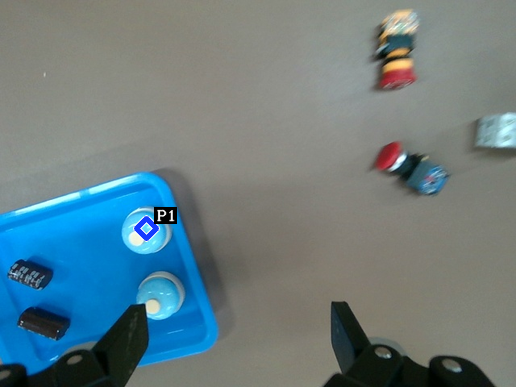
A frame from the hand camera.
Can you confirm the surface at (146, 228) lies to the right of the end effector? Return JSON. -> {"result": false}
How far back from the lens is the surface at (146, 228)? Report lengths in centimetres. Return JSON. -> {"result_cm": 39.8}
